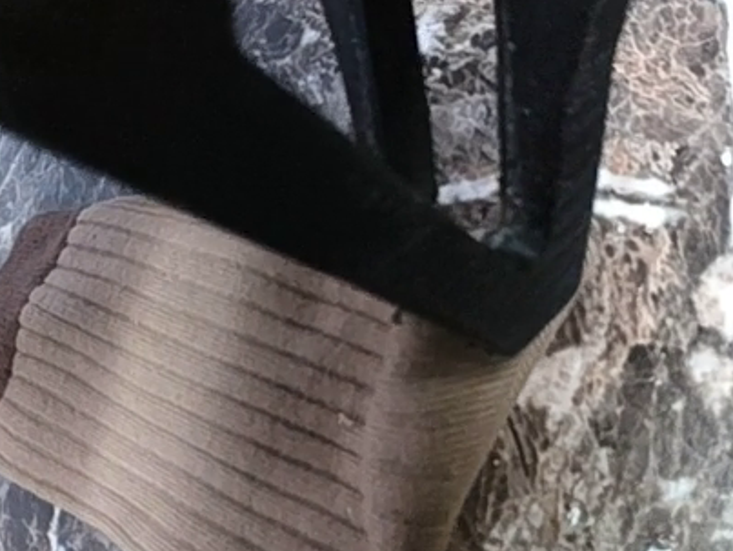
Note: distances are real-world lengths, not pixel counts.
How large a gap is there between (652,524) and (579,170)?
63mm

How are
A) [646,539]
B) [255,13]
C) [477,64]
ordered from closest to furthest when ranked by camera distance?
[646,539] → [477,64] → [255,13]

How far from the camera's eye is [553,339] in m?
0.106

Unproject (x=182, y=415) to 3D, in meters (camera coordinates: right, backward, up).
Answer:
(-0.040, -0.131, -0.031)

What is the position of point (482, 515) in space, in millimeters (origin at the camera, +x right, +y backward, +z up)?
(20, -103, -42)

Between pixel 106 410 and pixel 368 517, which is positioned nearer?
pixel 368 517

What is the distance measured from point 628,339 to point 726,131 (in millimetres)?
43

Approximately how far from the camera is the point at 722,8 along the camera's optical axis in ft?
0.346

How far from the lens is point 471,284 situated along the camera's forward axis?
0.070 metres

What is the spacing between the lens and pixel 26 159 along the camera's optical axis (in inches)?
7.58

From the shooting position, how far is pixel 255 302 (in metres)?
0.131

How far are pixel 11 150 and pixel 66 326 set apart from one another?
3.55 inches

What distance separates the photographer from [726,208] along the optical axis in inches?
3.84

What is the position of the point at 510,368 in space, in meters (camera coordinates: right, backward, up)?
(0.023, -0.097, -0.015)

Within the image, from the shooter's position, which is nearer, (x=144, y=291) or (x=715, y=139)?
(x=715, y=139)

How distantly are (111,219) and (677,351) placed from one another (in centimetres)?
13.6

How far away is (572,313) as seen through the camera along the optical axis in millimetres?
105

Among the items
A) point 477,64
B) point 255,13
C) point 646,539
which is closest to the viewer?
point 646,539

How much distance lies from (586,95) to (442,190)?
0.207ft

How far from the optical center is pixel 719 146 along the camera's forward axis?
100mm

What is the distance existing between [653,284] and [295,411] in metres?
0.071

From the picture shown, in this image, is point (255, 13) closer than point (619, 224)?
No

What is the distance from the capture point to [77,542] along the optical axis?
0.141 m
